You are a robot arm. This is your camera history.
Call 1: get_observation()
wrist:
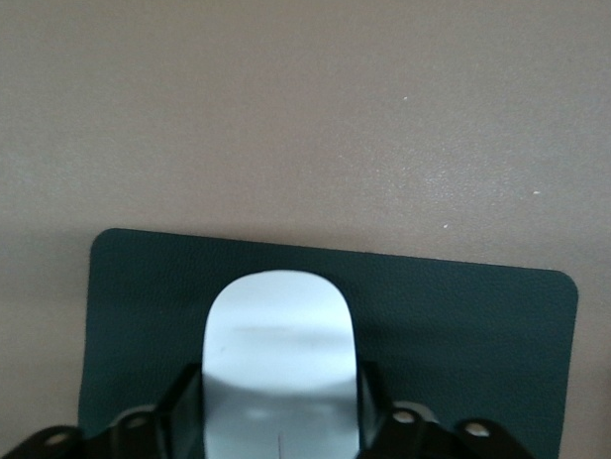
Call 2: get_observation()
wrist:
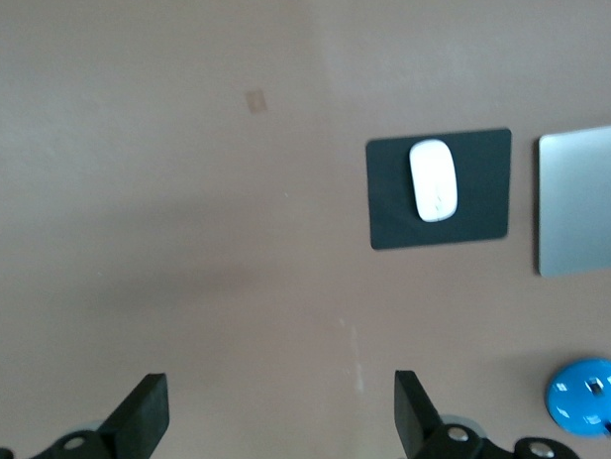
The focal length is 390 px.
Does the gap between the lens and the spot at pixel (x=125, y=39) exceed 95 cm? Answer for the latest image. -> no
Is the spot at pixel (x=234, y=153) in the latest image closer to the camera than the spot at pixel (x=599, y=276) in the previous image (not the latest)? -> no
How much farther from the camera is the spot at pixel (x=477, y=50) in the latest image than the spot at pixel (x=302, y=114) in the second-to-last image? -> 35.0 cm
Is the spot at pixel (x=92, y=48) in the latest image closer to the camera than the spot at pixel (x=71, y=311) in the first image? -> no
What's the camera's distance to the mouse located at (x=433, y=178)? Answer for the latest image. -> 53.7 cm
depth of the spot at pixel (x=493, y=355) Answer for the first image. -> 15.5 cm
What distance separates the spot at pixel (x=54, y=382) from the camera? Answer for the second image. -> 62.0 cm
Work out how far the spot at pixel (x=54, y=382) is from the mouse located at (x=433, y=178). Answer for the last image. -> 67.4 cm
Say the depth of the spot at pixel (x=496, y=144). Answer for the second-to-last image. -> 15.2 cm
